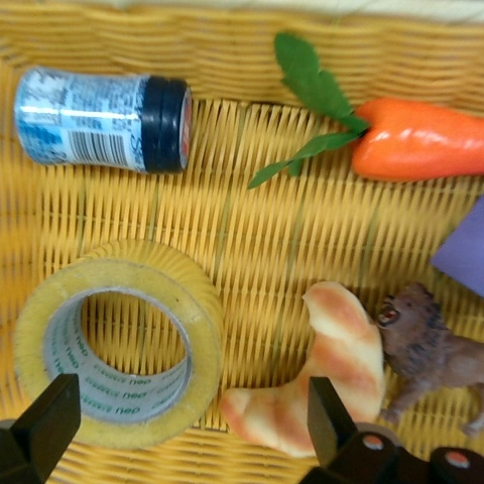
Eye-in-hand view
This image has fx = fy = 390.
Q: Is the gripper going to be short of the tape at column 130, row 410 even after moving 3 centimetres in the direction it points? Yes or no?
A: Yes.
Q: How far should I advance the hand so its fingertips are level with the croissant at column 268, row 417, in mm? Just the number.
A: 67
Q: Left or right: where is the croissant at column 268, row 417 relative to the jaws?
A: right
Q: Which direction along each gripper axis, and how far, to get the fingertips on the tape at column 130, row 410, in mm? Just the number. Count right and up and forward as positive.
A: (-43, -45, 59)
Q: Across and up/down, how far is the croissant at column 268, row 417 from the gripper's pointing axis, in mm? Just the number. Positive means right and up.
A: (39, -55)
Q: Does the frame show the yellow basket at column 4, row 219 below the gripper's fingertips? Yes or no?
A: No.
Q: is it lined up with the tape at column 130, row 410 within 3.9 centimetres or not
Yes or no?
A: No.
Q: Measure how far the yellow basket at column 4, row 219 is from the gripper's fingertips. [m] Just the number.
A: 0.150
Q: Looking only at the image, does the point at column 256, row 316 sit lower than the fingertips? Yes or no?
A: No.
